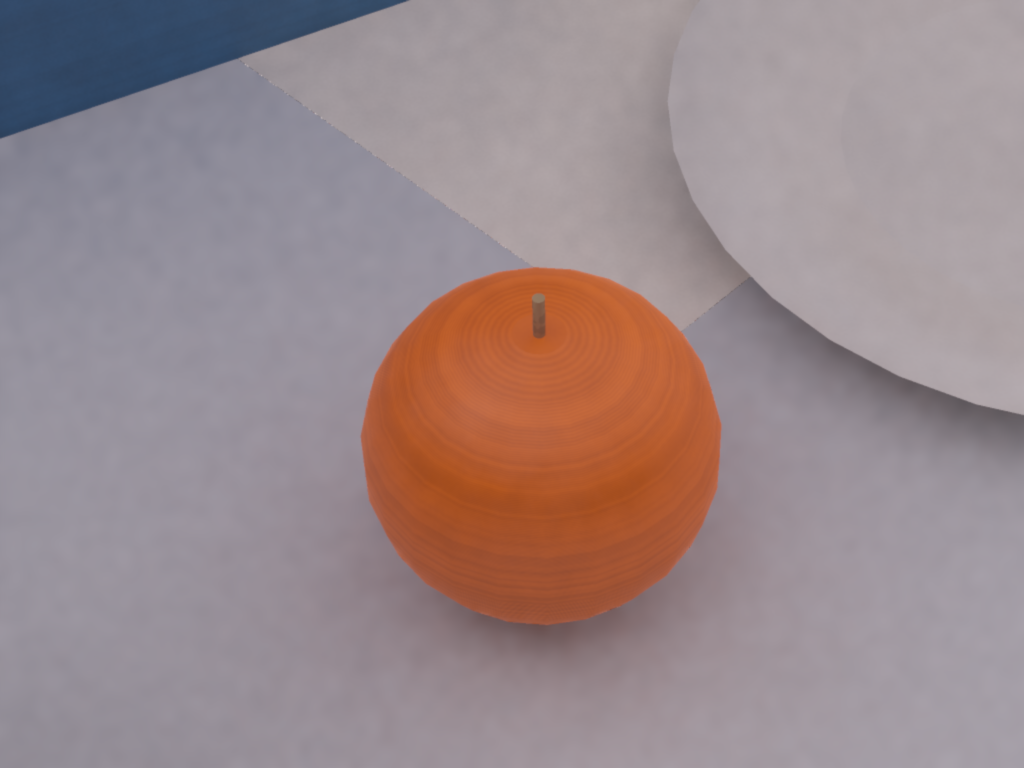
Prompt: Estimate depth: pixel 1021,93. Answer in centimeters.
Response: 54.7 cm from the camera.

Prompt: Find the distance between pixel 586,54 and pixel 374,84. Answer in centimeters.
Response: roughly 5.8 cm

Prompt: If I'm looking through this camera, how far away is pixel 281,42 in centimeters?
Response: The camera is 57.2 cm from pixel 281,42.

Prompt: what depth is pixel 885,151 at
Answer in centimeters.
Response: 53.4 cm from the camera.

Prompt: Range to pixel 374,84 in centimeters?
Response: About 56.1 cm.

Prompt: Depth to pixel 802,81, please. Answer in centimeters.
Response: About 54.5 cm from the camera.

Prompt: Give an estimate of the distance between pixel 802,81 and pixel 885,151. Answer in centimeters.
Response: My estimate is 3.0 cm.

